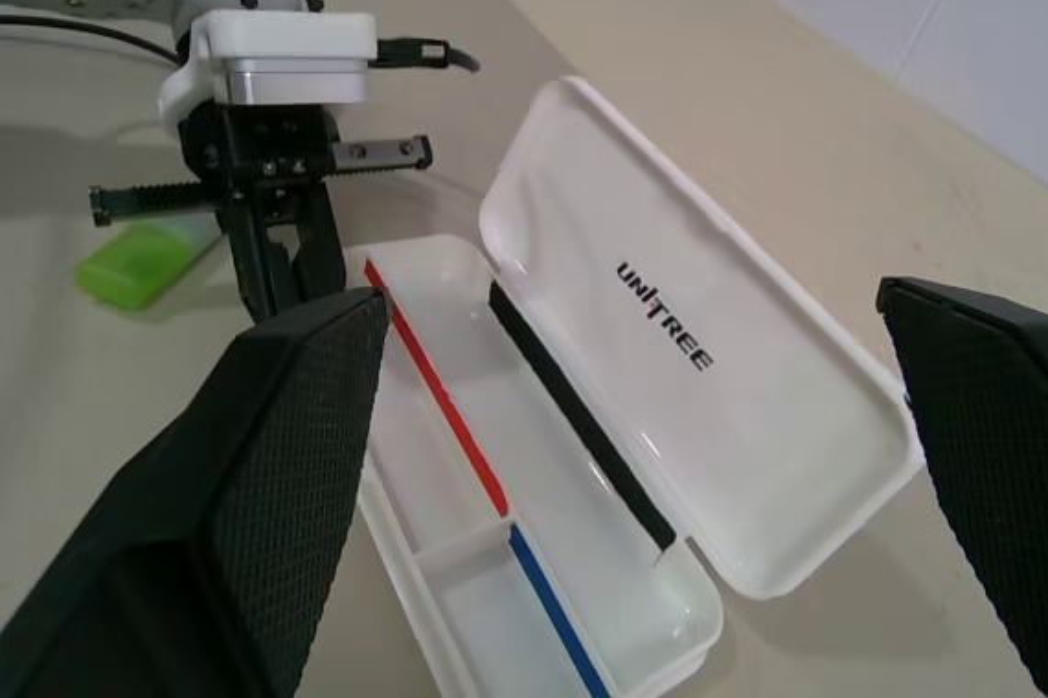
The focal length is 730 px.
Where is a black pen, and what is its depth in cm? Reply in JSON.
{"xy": [570, 414], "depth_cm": 28.9}
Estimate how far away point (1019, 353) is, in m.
0.072
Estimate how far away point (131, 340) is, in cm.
26.8
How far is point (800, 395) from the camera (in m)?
0.227
